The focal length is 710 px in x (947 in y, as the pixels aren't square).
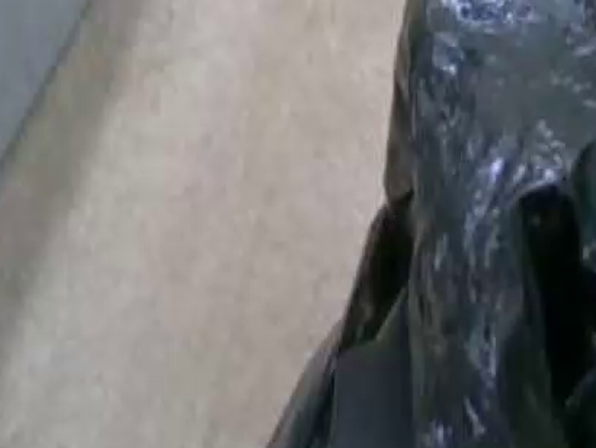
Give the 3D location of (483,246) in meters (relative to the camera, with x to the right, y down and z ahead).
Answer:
(0.027, 0.002, 0.100)

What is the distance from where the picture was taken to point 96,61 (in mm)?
609

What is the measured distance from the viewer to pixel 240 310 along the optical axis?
19.50 inches

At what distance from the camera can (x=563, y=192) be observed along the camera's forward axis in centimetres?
9.9

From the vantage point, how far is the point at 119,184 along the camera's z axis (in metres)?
0.555

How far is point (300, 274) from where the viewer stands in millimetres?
501

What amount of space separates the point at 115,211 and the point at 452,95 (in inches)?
18.17

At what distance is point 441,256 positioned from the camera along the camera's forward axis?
0.104 meters

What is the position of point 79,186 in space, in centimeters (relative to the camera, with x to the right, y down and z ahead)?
(-16.2, -1.9, 55.9)

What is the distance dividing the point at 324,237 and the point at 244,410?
0.110m

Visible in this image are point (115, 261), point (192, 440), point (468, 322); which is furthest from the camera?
point (115, 261)

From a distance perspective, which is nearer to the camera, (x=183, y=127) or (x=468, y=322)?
(x=468, y=322)

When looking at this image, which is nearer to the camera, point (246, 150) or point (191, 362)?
point (191, 362)

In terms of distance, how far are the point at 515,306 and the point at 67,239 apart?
1.594ft

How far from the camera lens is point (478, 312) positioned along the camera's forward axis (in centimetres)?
9.8

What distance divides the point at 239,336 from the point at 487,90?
1.282 ft

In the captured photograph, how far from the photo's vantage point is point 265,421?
45.9cm
